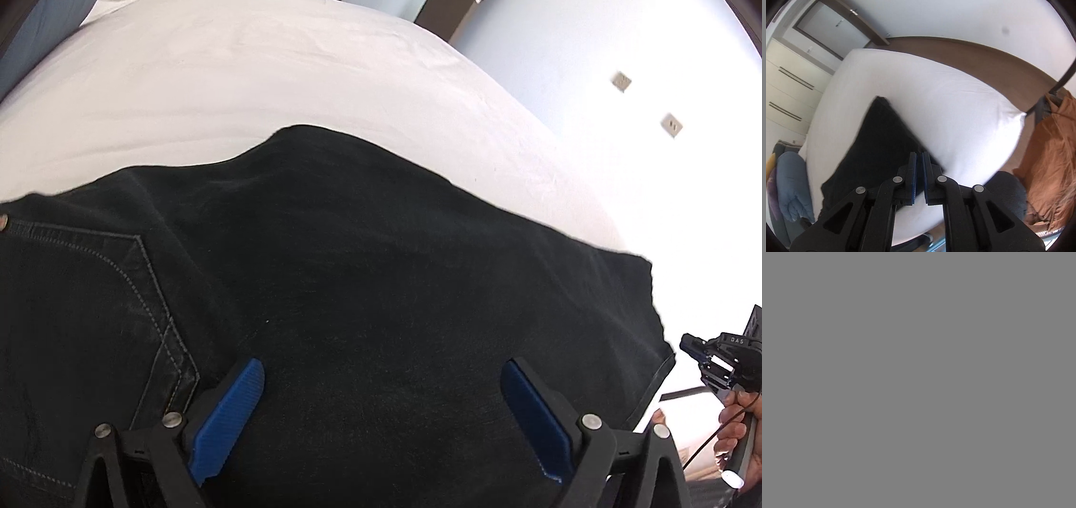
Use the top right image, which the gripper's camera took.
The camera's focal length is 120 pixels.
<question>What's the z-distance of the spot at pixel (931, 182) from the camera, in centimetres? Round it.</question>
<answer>The z-distance from the camera to the spot at pixel (931, 182) is 8 centimetres.</answer>
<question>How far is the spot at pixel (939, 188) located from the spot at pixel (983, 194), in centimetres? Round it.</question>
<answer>The spot at pixel (939, 188) and the spot at pixel (983, 194) sit about 3 centimetres from each other.</answer>
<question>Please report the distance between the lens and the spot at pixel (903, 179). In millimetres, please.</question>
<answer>The spot at pixel (903, 179) appears at a camera distance of 81 millimetres.</answer>
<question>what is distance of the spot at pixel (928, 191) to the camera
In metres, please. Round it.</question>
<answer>The z-distance from the camera to the spot at pixel (928, 191) is 0.07 metres.</answer>
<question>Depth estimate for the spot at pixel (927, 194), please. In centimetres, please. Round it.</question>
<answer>The spot at pixel (927, 194) has a depth from the camera of 7 centimetres.</answer>
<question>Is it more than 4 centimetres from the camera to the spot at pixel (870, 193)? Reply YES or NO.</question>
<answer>YES</answer>
